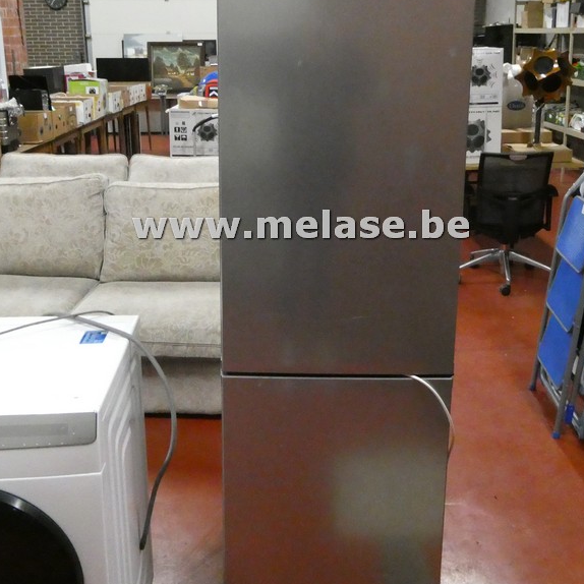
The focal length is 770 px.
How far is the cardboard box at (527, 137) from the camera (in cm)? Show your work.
Endpoints: (512, 141), (552, 139)
Actual size ≈ 31.0 cm
Size in the image = sqrt((552 - 512)^2 + (141 - 139)^2) = 40 px
Distance = focal length * actual size / size in the image = 770 * 31.0 / 40 = 596.8 cm
